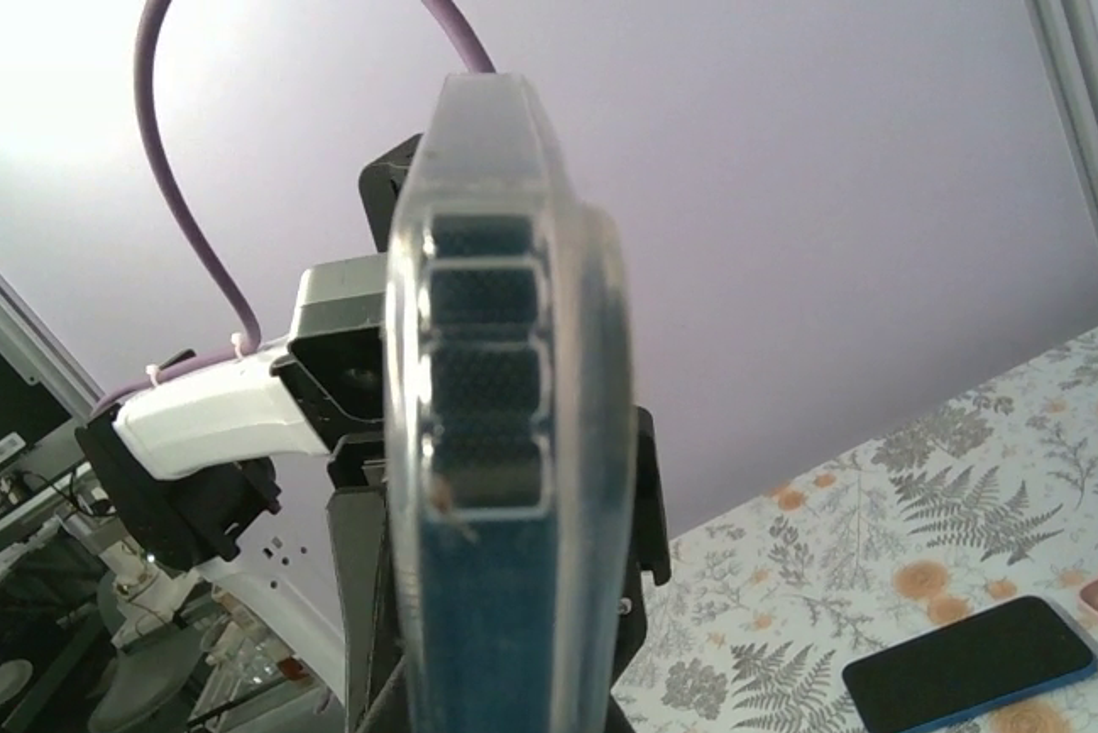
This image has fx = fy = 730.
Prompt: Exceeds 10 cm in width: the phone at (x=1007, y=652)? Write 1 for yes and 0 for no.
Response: 0

